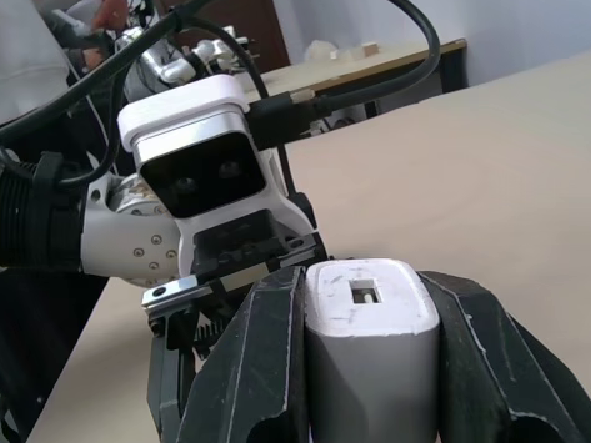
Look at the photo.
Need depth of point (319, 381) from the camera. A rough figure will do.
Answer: The camera is separated from point (319, 381) by 0.08 metres.
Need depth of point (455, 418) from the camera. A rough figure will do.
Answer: The camera is separated from point (455, 418) by 0.07 metres.
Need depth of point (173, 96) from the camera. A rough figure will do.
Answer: The camera is separated from point (173, 96) by 0.18 metres.
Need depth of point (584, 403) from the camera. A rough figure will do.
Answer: The camera is separated from point (584, 403) by 0.06 metres.
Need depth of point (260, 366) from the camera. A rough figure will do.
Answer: The camera is separated from point (260, 366) by 0.06 metres.
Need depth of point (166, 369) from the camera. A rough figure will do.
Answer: The camera is separated from point (166, 369) by 0.17 metres.
